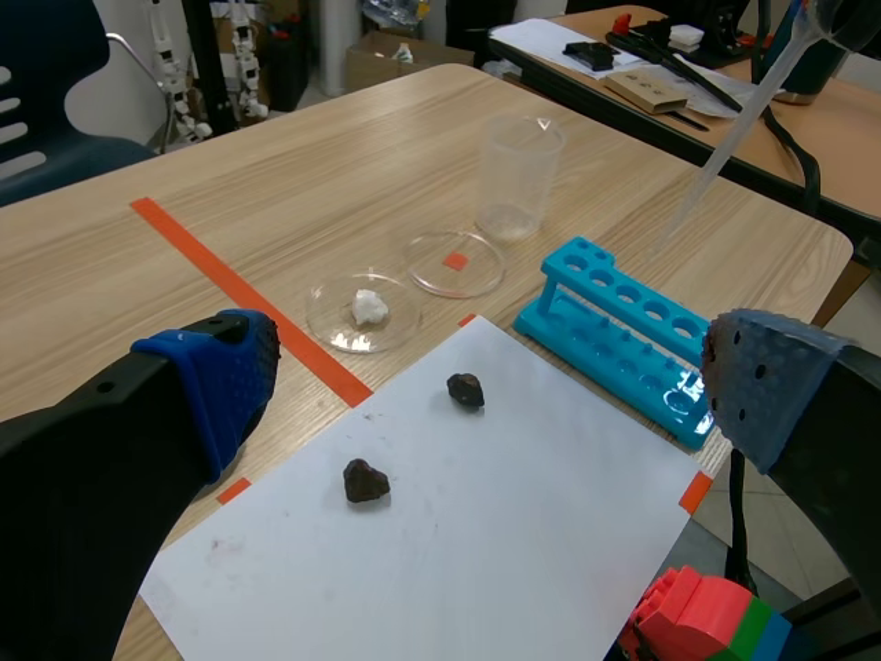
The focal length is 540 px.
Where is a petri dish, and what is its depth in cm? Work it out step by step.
Location: (328, 306)
Edge pixels: (307, 313), (419, 313)
Apparent size = 419 − 307 = 112 px
Real size ≈ 8.9 cm
Distance from the camera = focal length × real size ÷ apparent size = 540 × 8.9 ÷ 112 = 42.9 cm
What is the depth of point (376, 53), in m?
2.180
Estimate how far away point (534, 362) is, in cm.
42.2
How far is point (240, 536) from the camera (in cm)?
30.7
